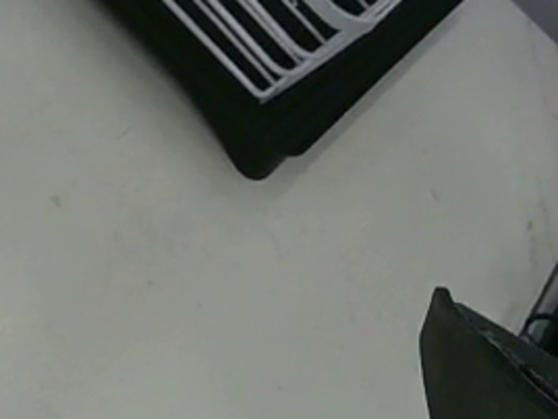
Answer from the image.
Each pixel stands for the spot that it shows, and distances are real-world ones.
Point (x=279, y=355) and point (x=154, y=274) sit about 3.3 inches from each other.
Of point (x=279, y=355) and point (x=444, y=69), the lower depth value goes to point (x=279, y=355).
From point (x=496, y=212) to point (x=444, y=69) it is 4.9 inches.
